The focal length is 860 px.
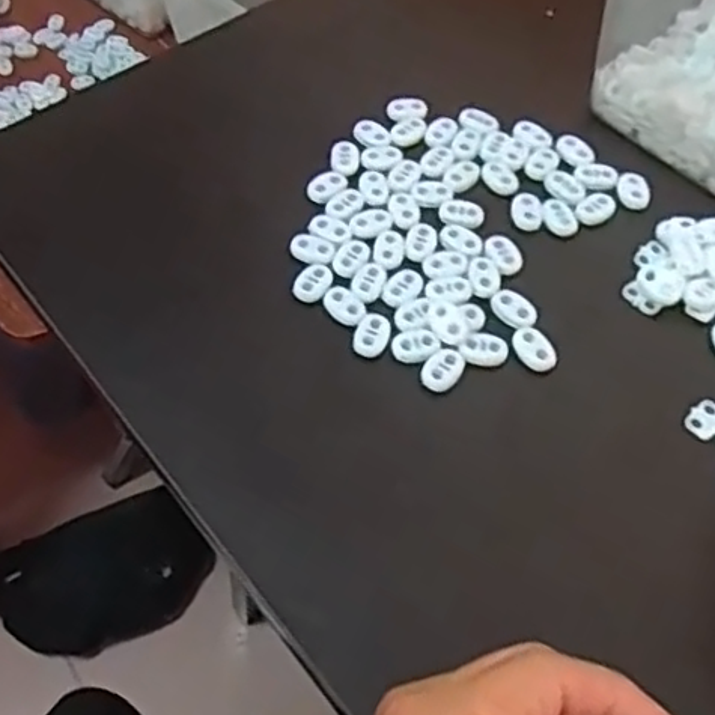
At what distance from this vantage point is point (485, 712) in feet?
0.87

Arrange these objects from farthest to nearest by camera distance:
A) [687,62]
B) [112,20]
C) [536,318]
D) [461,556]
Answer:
[112,20], [687,62], [536,318], [461,556]

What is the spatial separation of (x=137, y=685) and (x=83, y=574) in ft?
0.48

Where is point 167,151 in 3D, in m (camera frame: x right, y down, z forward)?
(-0.126, -0.137, 0.554)

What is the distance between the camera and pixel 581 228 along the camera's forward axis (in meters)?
0.46

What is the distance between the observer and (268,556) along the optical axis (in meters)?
0.34

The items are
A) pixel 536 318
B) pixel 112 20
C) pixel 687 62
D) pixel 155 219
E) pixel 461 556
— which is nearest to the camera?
pixel 461 556

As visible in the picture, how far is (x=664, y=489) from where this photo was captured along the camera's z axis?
38.4 cm

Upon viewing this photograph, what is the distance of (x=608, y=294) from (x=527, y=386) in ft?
0.23

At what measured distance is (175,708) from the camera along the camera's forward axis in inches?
40.63

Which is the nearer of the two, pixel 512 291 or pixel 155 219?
pixel 512 291

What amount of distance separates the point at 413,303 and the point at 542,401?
0.239ft

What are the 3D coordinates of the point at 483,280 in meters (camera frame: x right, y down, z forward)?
(0.060, -0.038, 0.427)

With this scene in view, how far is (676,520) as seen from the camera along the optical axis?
0.38 metres

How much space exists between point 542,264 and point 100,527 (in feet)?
2.45

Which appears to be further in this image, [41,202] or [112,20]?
[112,20]

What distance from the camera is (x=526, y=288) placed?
430 millimetres

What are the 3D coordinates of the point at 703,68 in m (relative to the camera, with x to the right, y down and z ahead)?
(0.193, -0.163, 0.494)

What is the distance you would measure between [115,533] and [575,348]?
2.475 feet

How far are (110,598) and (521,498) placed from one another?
785mm

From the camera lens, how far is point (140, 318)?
1.883 ft

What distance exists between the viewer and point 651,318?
0.43 metres

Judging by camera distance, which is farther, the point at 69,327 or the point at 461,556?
the point at 69,327
